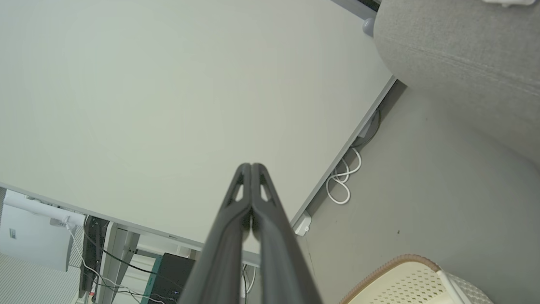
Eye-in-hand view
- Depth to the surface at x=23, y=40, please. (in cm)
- 55.5cm
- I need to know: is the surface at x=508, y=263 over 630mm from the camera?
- no
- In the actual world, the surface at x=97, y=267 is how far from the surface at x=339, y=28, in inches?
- 55.7in
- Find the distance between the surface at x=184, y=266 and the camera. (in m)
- 2.087m
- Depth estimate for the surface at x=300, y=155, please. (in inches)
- 32.4in
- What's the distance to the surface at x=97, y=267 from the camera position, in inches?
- 41.6in
